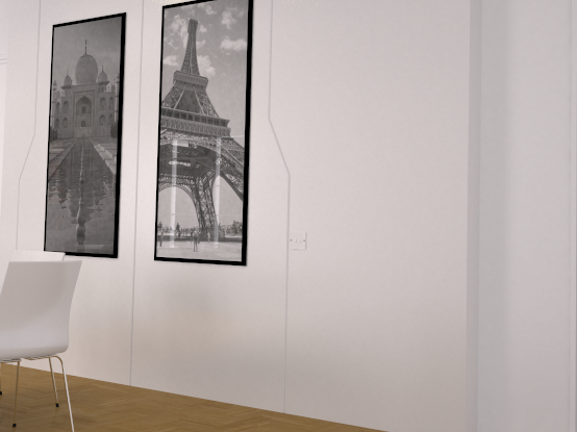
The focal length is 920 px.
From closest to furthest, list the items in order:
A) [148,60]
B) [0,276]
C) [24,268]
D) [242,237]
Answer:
[24,268]
[242,237]
[148,60]
[0,276]

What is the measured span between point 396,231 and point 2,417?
2474mm

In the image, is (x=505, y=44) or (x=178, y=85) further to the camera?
(x=178, y=85)

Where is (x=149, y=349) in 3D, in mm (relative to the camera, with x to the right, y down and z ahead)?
(-956, 916, 6336)

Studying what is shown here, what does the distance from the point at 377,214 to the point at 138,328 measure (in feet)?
6.63

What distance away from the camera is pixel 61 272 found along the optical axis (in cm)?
453

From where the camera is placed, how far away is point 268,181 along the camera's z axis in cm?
582

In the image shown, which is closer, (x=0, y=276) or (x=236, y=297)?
(x=236, y=297)

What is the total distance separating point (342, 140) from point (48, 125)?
2629 millimetres

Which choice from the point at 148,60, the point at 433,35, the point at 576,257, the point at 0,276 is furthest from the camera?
the point at 0,276

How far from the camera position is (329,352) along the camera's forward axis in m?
5.54

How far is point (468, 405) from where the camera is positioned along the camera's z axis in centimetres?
510

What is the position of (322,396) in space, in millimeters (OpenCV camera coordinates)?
(195, 1063, 5560)

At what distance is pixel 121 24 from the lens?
6.57 metres

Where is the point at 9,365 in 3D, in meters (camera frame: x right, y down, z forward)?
(-2.16, 1.17, 7.07)

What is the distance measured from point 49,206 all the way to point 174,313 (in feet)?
4.81

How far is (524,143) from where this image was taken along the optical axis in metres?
5.09

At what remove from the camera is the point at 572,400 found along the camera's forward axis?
489 cm

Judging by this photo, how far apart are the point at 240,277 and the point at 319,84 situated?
1323mm

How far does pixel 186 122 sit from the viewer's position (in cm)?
618

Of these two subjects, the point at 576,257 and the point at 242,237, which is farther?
the point at 242,237

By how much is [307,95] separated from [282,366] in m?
1.67

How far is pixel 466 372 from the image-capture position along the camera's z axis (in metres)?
5.07
